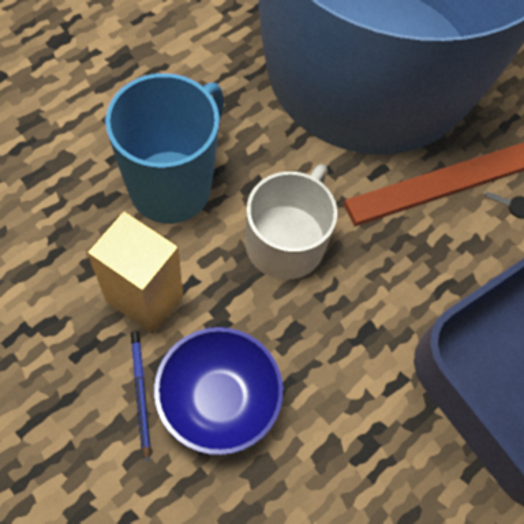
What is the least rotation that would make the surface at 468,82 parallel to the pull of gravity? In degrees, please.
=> 4°
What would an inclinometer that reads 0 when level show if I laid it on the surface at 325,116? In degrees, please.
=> 81°
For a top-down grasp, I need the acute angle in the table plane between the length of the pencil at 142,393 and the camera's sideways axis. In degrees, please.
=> 81°
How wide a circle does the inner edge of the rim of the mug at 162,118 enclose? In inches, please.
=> 3.3 inches
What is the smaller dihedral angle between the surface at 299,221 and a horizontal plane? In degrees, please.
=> 0°
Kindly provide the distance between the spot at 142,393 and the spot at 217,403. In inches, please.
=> 2.4 inches
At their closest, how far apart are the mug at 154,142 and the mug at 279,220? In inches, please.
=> 1.6 inches
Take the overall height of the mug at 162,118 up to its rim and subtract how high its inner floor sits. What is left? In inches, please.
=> 4.0 inches
